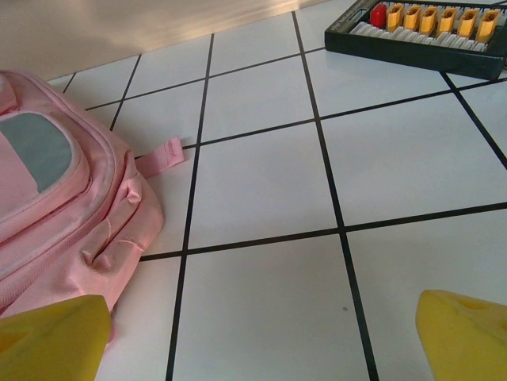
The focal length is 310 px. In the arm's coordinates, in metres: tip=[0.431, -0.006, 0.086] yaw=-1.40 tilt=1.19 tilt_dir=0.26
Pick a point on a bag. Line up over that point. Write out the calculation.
Bag: at (81, 216)
Going straight down, the gripper lands at: (297, 366)
Error right in the image ≈ -0.109 m
Error up in the image ≈ 0.073 m
Image right, in the arm's axes = (cos(yaw), sin(yaw)) = (cos(-1.40), sin(-1.40)) = (0.170, -0.985)
Image up, in the arm's axes = (-sin(yaw), cos(yaw)) = (0.985, 0.170)
Move = error right × image right + error up × image up = -0.109 × (0.170, -0.985) + 0.073 × (0.985, 0.170) = (0.053, 0.120) m
Goal = tip + move = (0.431, -0.006) + (0.053, 0.120) = (0.484, 0.114) m
Distance to move = √(0.053² + 0.120²) = 0.131 m
Lined up already (within 0.02 m)? 0.131 ≥ 0.02, so no
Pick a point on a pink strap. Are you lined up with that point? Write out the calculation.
Pink strap: at (168, 155)
Going straight down, the gripper lands at: (297, 366)
Error right in the image ≈ -0.087 m
Error up in the image ≈ 0.156 m
Image right, in the arm's axes = (cos(yaw), sin(yaw)) = (cos(-1.40), sin(-1.40)) = (0.170, -0.985)
Image up, in the arm's axes = (-sin(yaw), cos(yaw)) = (0.985, 0.170)
Move = error right × image right + error up × image up = -0.087 × (0.170, -0.985) + 0.156 × (0.985, 0.170) = (0.139, 0.112) m
Goal = tip + move = (0.431, -0.006) + (0.139, 0.112) = (0.570, 0.106) m
Distance to move = √(0.139² + 0.112²) = 0.179 m
Lined up (within 0.02 m)? 0.179 ≥ 0.02, so no
